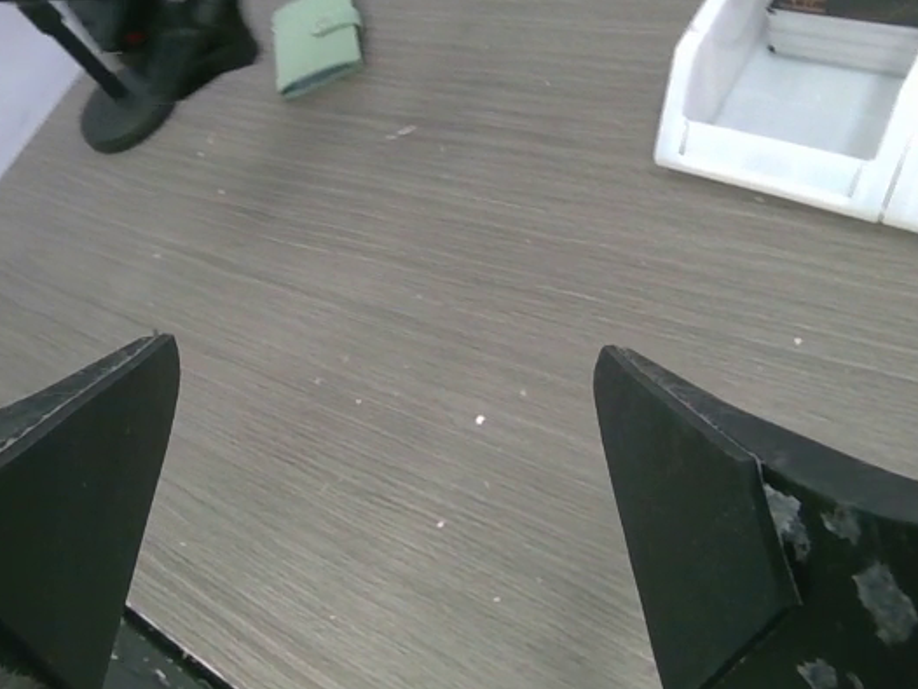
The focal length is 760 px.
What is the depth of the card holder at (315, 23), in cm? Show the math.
Real span ≈ 8.2 cm
Edge pixels: (274, 56), (361, 21)
Span in the image = √((361 − 274)² + (56 − 21)²) = 94 px
Distance = focal length × real span / span in the image = 760 × 8.2 / 94 = 66.3 cm
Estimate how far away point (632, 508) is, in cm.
12.7
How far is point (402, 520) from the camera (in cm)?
42.2
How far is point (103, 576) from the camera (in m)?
0.12
